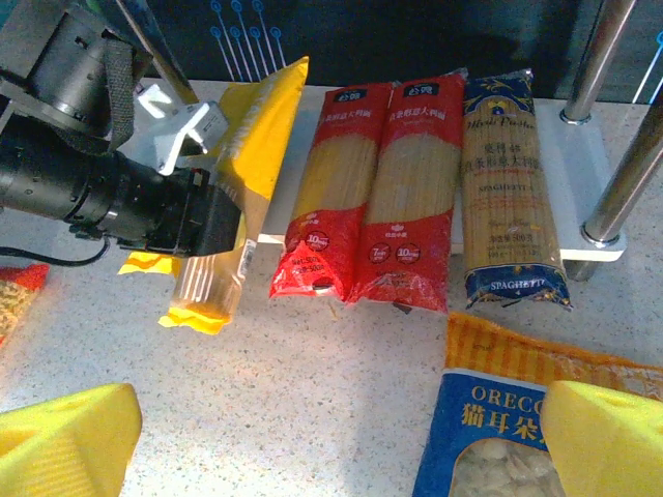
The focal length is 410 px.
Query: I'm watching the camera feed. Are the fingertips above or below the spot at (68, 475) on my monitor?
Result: above
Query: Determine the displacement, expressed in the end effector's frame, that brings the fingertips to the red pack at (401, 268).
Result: right: 2.1 inches / down: 3.4 inches / forward: 8.9 inches
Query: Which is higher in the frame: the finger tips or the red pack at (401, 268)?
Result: the red pack at (401, 268)
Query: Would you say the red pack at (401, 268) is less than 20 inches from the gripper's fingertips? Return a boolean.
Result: true
